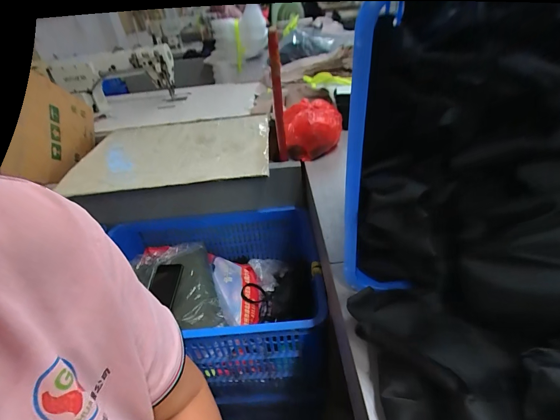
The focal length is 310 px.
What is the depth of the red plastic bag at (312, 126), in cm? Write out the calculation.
Endpoints: (312, 99), (311, 160)
Real size ≈ 18.3 cm
Size in the image = sqrt((312 - 311)^2 + (160 - 99)^2) = 61 px
Depth = focal length * real size / size in the image = 310 * 18.3 / 61 = 93.0 cm
